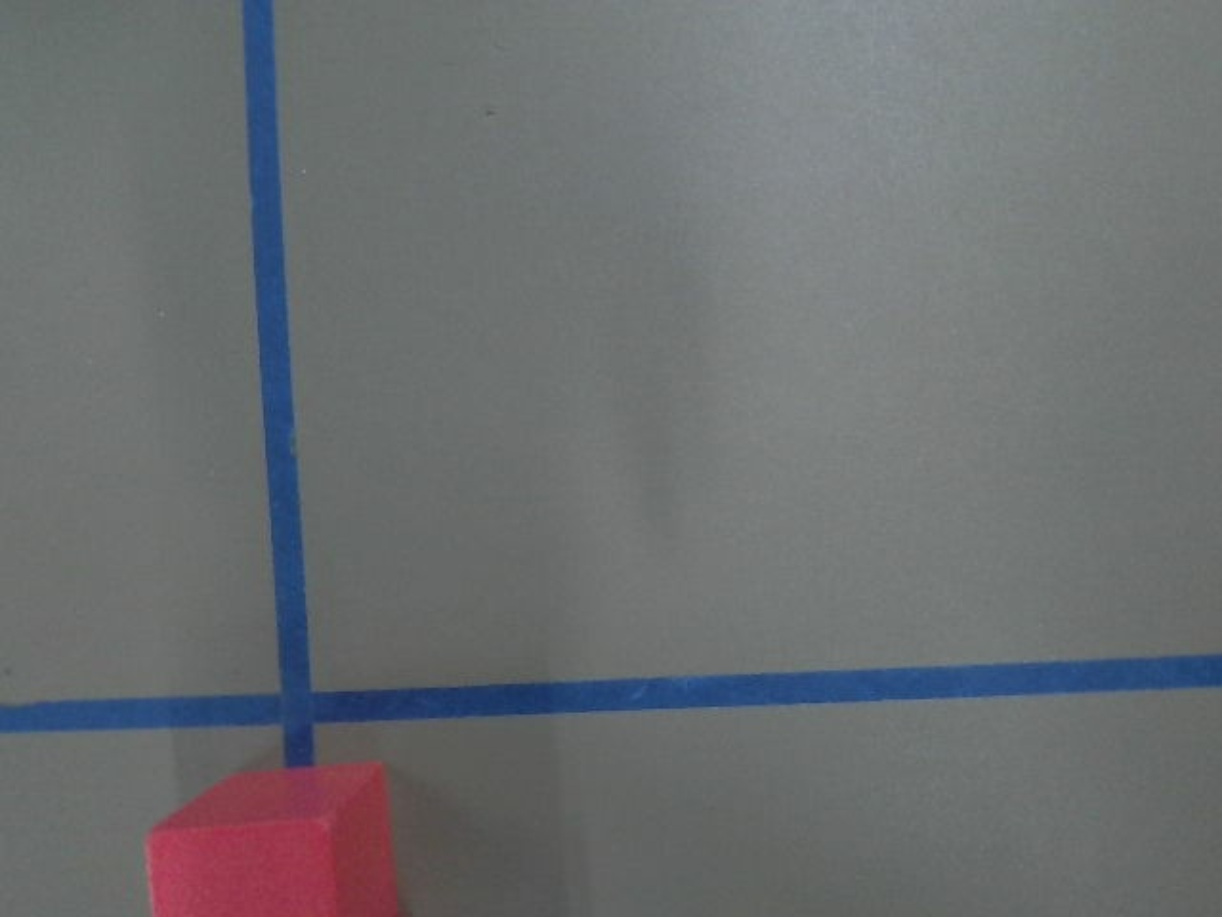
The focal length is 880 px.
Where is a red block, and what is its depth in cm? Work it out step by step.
Location: (277, 841)
Opposite edges: (147, 840), (390, 840)
Size in pixels = 390 - 147 = 243 px
Actual size ≈ 6.9 cm
Depth = focal length × actual size / size in pixels = 880 × 6.9 / 243 = 25.0 cm
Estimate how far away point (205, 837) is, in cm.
23.4
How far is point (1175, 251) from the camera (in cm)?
27.0
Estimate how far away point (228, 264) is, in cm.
28.6
